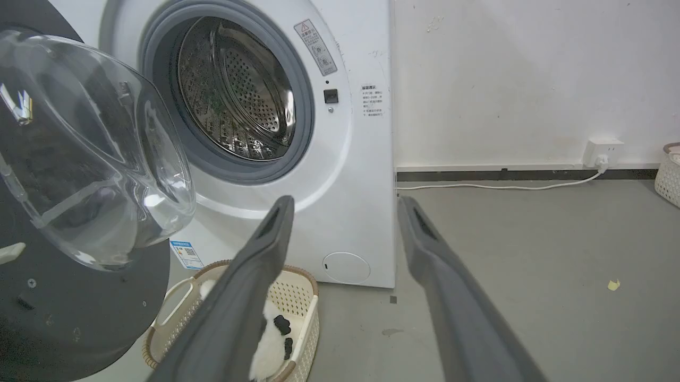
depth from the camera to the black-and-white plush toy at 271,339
0.477 metres
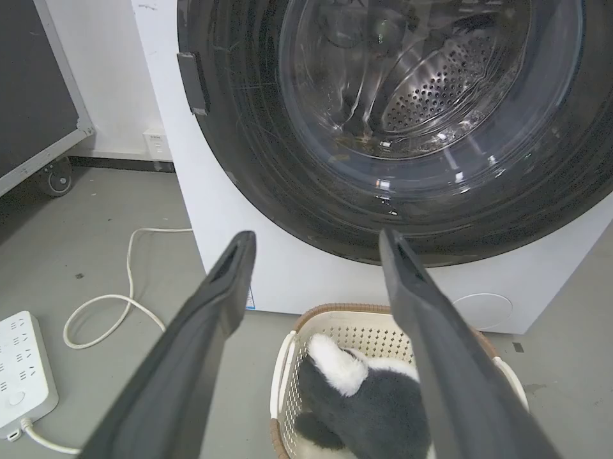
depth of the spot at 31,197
1.057 metres
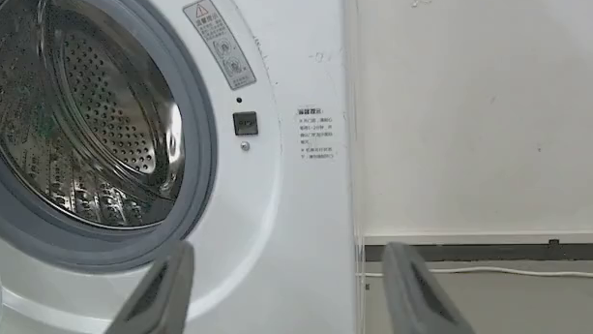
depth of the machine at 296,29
0.402 metres
